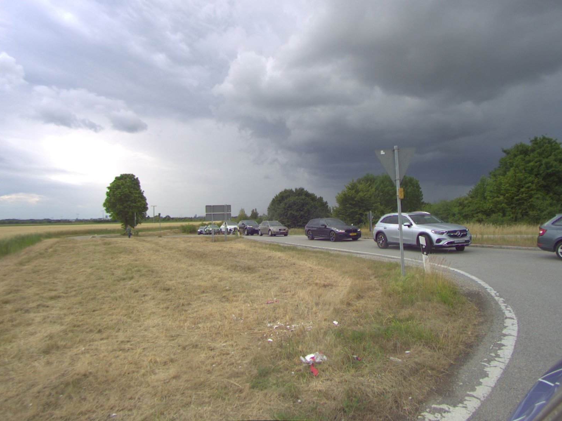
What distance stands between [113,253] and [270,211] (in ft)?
174

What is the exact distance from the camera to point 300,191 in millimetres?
70191

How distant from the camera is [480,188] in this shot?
131ft

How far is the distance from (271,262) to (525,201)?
35.7 m

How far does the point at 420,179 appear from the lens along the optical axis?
1900 inches

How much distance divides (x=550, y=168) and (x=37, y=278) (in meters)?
44.5

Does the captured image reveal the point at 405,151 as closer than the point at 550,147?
Yes

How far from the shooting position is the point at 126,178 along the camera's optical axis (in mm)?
46939

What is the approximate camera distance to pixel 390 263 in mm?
10428

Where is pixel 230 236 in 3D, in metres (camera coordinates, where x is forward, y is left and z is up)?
(31.54, 4.61, -2.25)

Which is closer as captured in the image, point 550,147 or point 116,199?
point 550,147

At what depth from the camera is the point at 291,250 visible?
55.3 feet

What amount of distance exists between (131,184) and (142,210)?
3.84 metres

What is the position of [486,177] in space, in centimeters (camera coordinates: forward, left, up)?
(3981, -2296, 355)

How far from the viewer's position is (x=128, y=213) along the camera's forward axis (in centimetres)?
4634

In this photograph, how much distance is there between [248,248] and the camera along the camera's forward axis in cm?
1865

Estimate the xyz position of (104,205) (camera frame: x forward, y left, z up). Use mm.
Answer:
(52310, 26982, 761)

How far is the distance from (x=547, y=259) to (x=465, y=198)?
32.7 meters

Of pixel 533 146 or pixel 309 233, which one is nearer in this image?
pixel 309 233

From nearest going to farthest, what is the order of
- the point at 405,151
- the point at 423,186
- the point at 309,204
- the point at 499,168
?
the point at 405,151, the point at 499,168, the point at 423,186, the point at 309,204

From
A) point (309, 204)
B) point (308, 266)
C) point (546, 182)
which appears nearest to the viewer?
point (308, 266)

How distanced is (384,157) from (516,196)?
38.4 metres

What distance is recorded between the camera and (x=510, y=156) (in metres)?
40.9
